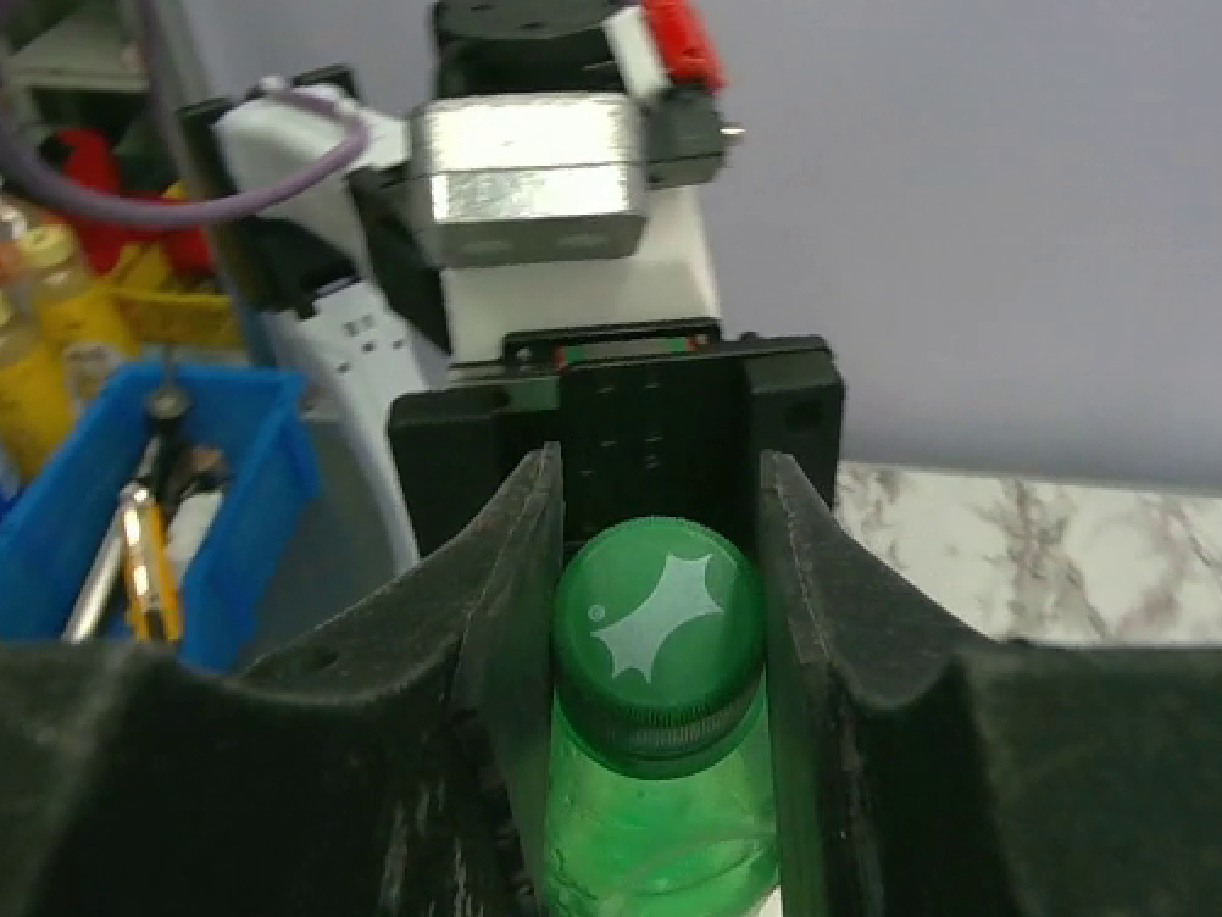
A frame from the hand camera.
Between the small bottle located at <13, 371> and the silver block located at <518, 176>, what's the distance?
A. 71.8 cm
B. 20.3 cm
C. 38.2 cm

A. 71.8 cm

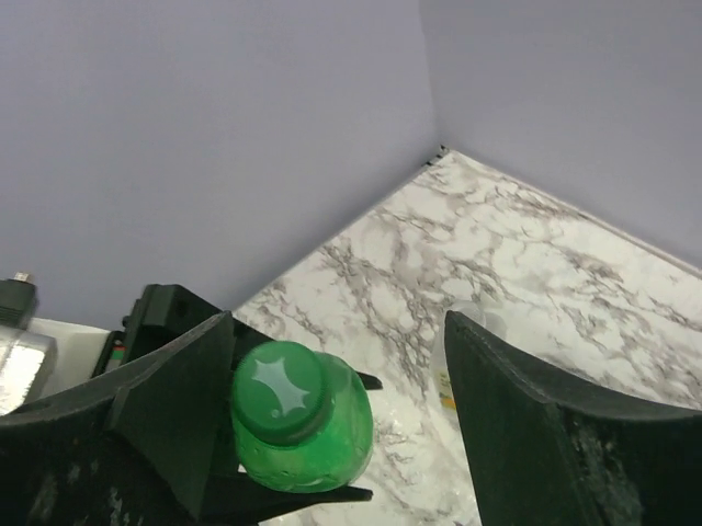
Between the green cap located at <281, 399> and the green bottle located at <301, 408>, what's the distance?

0.6 cm

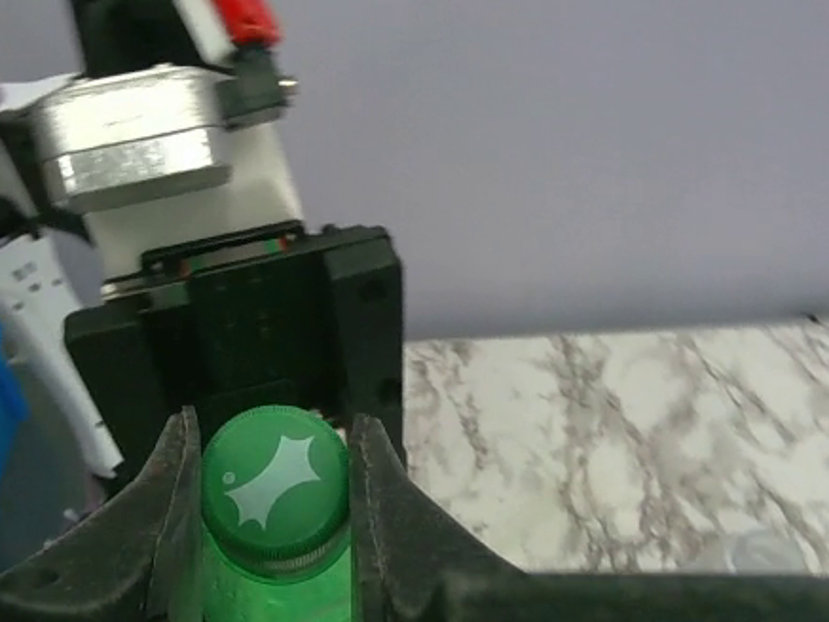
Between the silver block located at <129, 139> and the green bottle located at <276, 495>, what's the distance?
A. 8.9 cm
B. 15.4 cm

A. 8.9 cm

